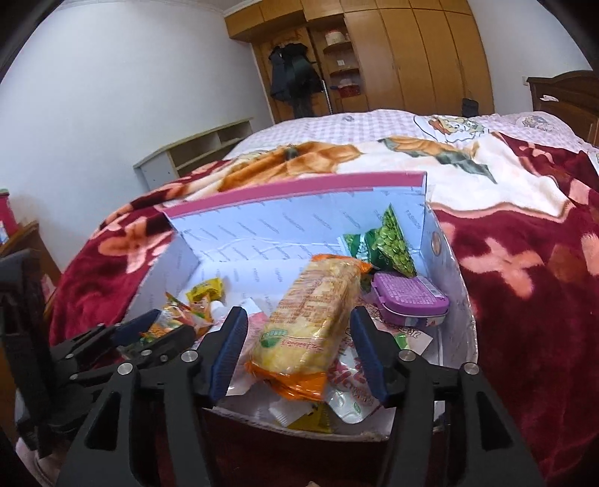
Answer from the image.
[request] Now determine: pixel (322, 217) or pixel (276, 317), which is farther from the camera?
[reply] pixel (322, 217)
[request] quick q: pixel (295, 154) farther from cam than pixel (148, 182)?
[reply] no
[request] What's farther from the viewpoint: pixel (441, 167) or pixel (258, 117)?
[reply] pixel (258, 117)
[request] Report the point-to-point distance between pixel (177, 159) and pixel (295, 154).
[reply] approximately 1100 millimeters
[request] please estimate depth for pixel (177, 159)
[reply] approximately 1277 millimeters
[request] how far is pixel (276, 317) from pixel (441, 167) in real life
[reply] approximately 432 millimeters
